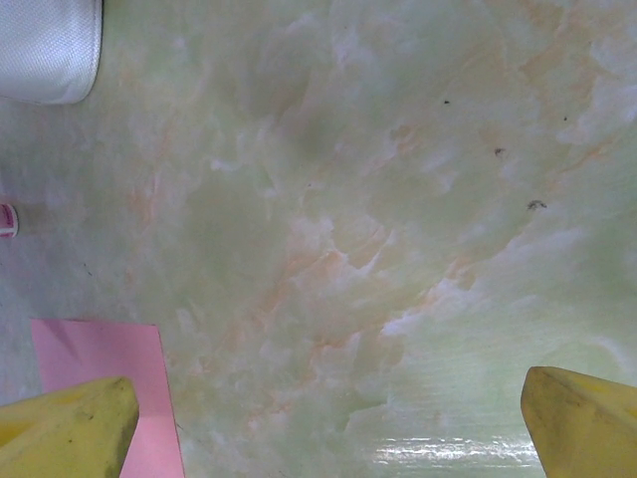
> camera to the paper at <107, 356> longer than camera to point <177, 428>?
yes
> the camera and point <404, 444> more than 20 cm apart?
no
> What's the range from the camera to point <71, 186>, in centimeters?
Roughly 26.6 cm.
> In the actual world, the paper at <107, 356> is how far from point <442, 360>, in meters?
Somewhere around 0.236 m.
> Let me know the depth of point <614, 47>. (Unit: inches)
About 3.9 in from the camera.
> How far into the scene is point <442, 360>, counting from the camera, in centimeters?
About 13.4 cm.
